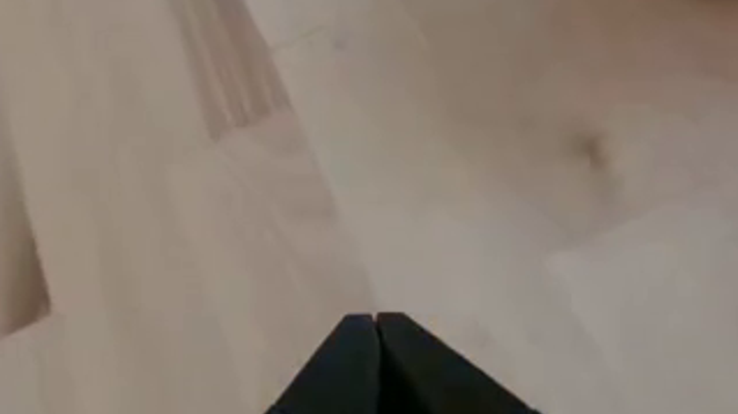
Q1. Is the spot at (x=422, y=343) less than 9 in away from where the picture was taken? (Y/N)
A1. Y

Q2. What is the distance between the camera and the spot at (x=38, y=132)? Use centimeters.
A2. 24.2 cm, roughly.

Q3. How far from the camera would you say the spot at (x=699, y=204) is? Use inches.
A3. About 8.1 in from the camera.

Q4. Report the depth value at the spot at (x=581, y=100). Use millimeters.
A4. Looks like 220 mm.

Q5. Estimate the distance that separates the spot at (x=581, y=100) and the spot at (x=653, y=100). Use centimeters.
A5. I get 1.9 cm.

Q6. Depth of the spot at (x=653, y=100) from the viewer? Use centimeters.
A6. Estimated at 21.7 cm.

